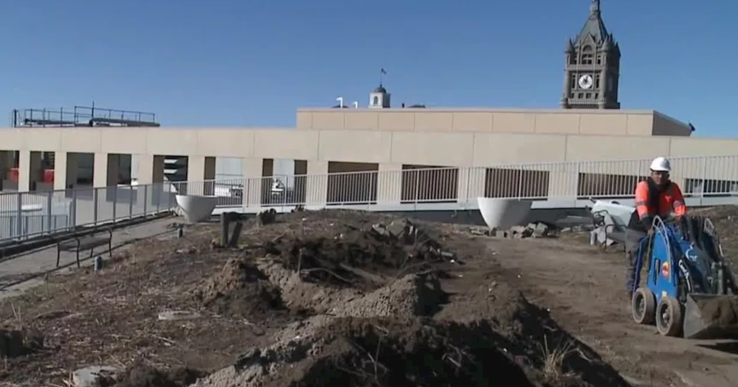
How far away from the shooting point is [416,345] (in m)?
5.21

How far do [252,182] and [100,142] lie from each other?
2096cm

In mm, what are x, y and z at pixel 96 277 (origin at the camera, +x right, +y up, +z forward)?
(-4046, -1255, 11166)

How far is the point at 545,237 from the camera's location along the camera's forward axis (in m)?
19.4

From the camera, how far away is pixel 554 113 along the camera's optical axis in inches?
1445

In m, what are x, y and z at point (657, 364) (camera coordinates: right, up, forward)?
(2.87, -1.70, 7.44)

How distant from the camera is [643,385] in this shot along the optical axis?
21.8 ft

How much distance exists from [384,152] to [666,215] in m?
24.9

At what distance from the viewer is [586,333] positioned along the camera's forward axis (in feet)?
28.8

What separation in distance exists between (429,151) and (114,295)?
24.0 meters

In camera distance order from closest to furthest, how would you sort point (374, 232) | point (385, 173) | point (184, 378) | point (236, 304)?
point (184, 378) < point (236, 304) < point (374, 232) < point (385, 173)

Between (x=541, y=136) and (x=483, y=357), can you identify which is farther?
(x=541, y=136)

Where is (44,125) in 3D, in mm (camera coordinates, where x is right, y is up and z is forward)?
(-22621, 4722, 52479)

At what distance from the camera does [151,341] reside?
702 centimetres

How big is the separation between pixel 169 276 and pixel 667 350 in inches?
262

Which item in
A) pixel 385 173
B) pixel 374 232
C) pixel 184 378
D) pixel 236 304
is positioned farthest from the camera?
pixel 385 173

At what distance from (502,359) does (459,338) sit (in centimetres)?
35

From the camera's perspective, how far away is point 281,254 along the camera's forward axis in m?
11.6

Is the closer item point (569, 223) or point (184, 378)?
point (184, 378)

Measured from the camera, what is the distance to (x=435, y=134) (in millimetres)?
32319

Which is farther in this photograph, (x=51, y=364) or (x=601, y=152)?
(x=601, y=152)

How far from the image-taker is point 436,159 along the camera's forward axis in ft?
106

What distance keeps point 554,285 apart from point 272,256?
4562 millimetres
